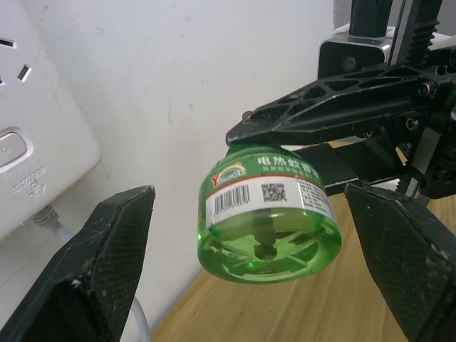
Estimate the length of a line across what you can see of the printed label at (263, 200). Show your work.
Actual span ≈ 4.1 cm
Edge pixels: (206, 203), (327, 197)
Span in the image = √((327 - 206)² + (203 - 197)²) = 121 px
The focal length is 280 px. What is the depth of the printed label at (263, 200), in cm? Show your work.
Depth = focal length × actual span / span in the image = 280 × 4.1 / 121 = 9.5 cm
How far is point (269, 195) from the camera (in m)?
0.09
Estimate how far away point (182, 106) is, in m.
0.31
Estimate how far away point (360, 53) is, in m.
0.13
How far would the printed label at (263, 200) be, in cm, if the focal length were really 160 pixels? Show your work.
Depth = focal length × actual span / span in the image = 160 × 4.1 / 121 = 5.4 cm
